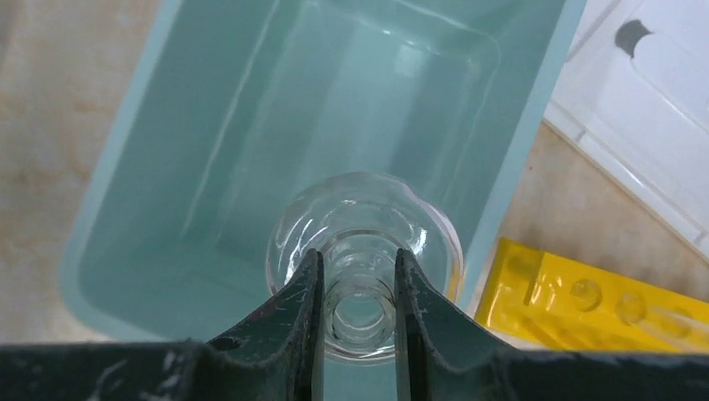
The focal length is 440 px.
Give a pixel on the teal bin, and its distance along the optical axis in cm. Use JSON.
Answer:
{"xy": [143, 216], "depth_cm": 28.1}

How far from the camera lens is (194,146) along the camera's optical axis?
31.1 cm

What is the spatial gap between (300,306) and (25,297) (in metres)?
0.410

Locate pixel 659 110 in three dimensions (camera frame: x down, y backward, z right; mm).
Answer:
(-78, -358, 264)

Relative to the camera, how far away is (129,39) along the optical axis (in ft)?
1.273

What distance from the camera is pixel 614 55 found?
14.19 inches

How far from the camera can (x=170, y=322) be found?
0.845 ft

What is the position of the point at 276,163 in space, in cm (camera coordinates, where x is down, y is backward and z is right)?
(-3.2, -37.8, -6.6)

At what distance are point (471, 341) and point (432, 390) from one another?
0.045ft

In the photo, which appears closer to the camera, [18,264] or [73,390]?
[73,390]

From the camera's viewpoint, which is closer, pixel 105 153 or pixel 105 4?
pixel 105 153

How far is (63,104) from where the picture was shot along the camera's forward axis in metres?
0.391

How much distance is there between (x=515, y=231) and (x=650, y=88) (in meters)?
0.170

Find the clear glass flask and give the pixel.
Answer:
(363, 211)

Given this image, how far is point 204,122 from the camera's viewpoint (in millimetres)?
313

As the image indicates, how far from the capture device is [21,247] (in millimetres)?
392

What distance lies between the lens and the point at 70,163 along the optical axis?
39.0 centimetres

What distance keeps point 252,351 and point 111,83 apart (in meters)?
0.395

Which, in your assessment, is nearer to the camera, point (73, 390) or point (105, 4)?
point (73, 390)
